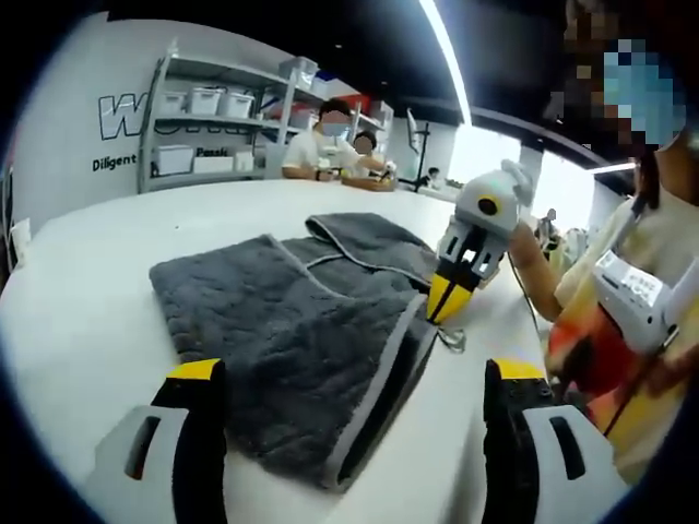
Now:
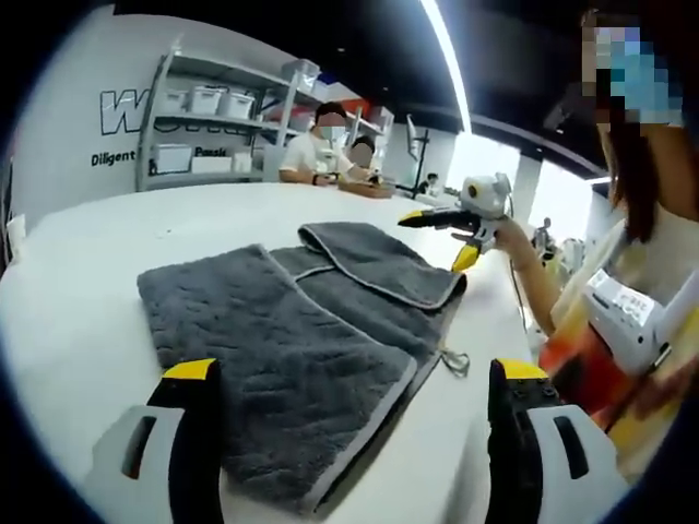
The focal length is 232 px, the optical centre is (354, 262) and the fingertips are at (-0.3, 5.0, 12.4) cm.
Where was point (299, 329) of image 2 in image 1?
[311, 311]
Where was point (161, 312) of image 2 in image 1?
[176, 300]
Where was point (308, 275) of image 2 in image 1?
[318, 263]
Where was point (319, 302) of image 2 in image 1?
[330, 287]
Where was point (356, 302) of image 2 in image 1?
[364, 287]
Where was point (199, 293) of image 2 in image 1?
[212, 281]
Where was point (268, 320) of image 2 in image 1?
[280, 305]
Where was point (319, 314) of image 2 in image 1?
[329, 298]
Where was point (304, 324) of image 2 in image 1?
[315, 307]
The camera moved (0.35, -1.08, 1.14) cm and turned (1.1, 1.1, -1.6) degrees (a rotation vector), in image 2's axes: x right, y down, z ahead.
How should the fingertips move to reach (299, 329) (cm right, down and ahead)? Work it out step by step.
Match in image 1: (311, 311)
Lens distortion: too large to triangulate
Estimated depth ≈ 19.4 cm
Right of the camera ≈ -4.8 cm
Down from the camera ≈ 5.9 cm
From the fingertips = (right, down, depth) − fingertips = (-4.8, 5.9, 19.4) − (-0.3, 5.0, 12.4) = (-4.5, 0.9, 7.0) cm
Between the fingers? no
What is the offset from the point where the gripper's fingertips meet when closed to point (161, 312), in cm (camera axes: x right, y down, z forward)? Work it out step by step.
Match in image 1: (176, 300)
Lens distortion: too large to triangulate
Estimated depth ≈ 13.9 cm
Right of the camera ≈ -16.0 cm
Down from the camera ≈ 4.2 cm
From the fingertips = (right, down, depth) − fingertips = (-16.0, 4.2, 13.9) − (-0.3, 5.0, 12.4) = (-15.7, -0.8, 1.5) cm
Between the fingers? no
